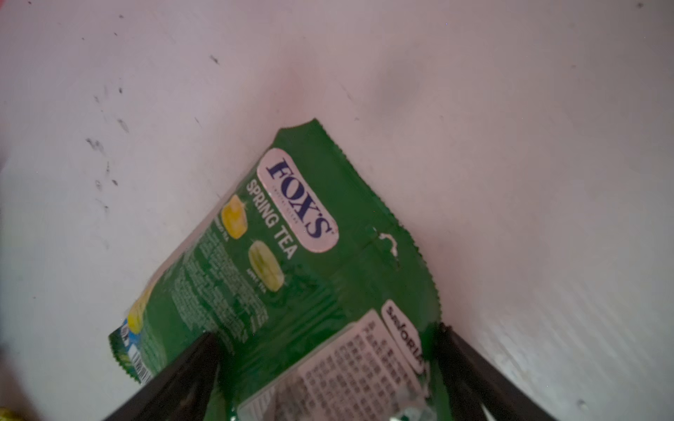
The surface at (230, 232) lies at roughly 91 millimeters from the camera.
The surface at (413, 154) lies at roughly 103 millimeters from the camera.
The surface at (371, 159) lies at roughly 108 millimeters from the camera.
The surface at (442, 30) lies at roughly 101 millimeters from the camera.
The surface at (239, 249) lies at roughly 89 millimeters from the camera.
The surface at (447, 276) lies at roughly 100 millimeters from the camera.
